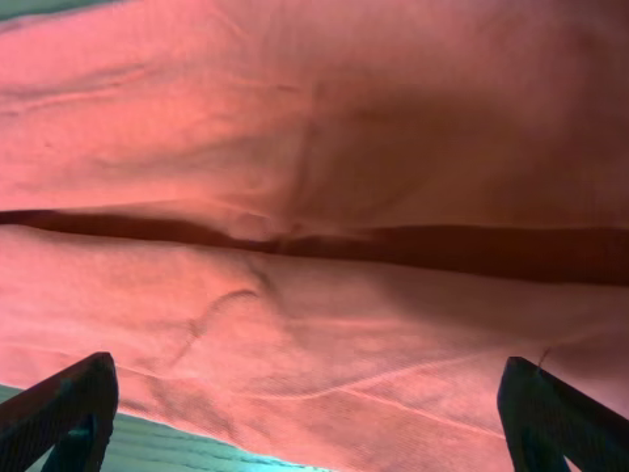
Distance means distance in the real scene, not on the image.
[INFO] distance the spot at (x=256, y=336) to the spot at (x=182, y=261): 3.7 cm
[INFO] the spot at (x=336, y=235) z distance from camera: 14.7 cm
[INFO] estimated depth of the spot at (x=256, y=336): 14.1 cm
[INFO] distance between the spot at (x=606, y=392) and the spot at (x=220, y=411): 11.8 cm
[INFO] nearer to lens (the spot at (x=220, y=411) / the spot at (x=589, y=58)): The spot at (x=589, y=58)
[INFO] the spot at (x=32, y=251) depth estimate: 16.9 cm
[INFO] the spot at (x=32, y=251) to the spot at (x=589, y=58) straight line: 20.9 cm
